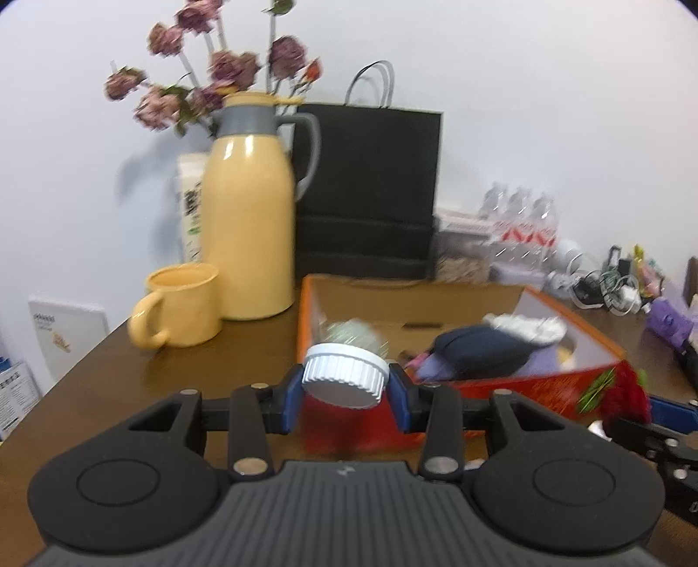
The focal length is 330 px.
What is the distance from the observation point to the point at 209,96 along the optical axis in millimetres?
387

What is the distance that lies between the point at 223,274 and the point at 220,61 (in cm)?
31.1

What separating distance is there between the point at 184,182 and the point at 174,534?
1.707 feet

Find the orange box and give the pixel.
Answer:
(501,384)

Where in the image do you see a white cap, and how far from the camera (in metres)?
(344, 374), 0.121 metres

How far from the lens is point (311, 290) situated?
14.97 inches

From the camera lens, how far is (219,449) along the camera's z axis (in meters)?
0.223

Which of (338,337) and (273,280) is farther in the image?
(273,280)

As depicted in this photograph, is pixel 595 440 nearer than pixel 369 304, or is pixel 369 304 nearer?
pixel 595 440

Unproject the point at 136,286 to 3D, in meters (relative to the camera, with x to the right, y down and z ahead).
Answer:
(-0.537, -0.012, 0.707)

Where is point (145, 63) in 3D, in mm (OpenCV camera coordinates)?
(-475, -535, 513)

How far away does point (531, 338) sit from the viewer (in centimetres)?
26.7

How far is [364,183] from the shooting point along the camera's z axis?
1.734 ft

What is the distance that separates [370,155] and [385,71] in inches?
8.73

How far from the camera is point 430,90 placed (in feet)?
1.835

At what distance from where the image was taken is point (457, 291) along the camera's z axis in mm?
438

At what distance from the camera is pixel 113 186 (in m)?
0.618

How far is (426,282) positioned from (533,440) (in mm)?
374

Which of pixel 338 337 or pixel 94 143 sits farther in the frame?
pixel 94 143
